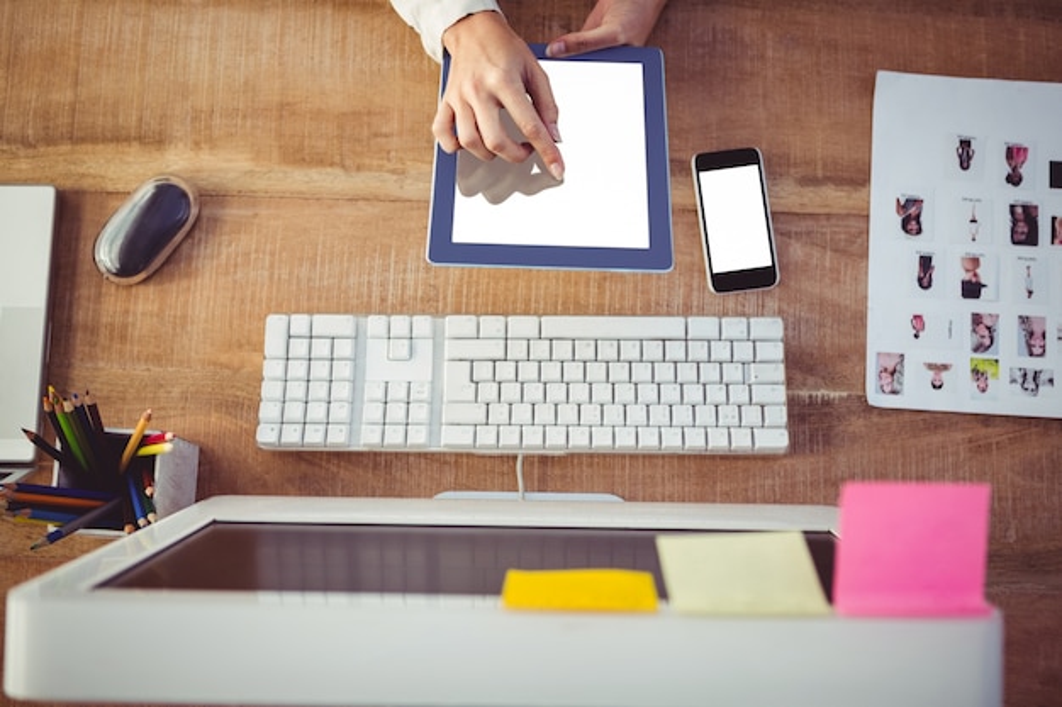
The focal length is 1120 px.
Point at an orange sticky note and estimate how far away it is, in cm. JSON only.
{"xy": [581, 590], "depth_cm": 59.0}
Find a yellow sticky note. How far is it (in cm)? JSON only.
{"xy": [740, 573], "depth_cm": 57.9}
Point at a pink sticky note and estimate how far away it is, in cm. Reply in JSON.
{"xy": [911, 550], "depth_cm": 55.2}
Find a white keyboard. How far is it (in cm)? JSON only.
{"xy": [523, 385], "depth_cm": 85.6}
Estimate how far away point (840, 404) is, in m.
0.897
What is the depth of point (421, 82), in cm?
93.7
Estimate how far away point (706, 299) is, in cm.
90.9
